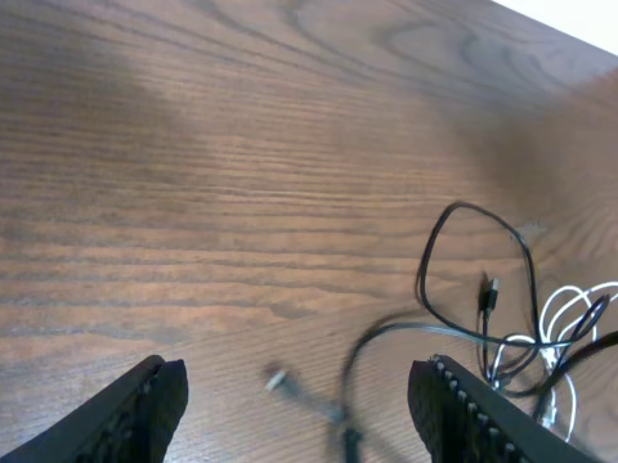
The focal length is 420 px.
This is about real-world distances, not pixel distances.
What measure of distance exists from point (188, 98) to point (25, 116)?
0.097m

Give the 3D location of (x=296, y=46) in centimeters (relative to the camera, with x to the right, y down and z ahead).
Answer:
(-1.0, -15.2, 34.4)

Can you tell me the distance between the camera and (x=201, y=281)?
26.3 cm

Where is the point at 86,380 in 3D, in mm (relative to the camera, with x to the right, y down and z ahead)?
(-118, 79, 218)

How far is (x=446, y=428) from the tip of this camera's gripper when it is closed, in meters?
0.033

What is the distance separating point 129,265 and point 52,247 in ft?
0.134

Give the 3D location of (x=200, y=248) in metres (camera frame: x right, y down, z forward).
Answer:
(-0.070, 0.011, 0.266)

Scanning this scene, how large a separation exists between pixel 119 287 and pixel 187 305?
41mm

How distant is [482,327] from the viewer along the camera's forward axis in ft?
1.347

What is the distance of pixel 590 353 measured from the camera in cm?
51.9

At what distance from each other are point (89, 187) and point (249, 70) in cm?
14.7

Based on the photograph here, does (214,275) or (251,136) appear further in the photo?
(251,136)

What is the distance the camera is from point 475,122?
1.549 feet

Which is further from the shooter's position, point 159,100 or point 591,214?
point 591,214

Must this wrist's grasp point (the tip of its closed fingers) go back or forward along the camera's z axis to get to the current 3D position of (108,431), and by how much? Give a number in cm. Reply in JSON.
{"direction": "back", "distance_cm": 2.8}

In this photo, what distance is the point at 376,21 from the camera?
408 millimetres

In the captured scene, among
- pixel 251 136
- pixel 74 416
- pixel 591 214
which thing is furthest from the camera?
pixel 591 214

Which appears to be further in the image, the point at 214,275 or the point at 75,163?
the point at 214,275

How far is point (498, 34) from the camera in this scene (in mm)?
542

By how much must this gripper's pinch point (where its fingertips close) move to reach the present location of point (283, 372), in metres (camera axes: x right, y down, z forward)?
(-0.014, 0.062, 0.188)

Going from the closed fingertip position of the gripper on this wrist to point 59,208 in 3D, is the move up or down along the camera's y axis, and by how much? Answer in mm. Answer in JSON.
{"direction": "up", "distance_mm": 46}

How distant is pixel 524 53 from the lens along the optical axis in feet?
1.872

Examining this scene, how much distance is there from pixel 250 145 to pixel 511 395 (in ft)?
1.153

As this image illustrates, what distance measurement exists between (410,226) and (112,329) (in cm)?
25.7

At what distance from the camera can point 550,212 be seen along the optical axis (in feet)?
1.729

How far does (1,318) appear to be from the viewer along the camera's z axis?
0.203 metres

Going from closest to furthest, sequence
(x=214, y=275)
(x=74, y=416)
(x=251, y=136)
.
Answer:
(x=74, y=416), (x=214, y=275), (x=251, y=136)
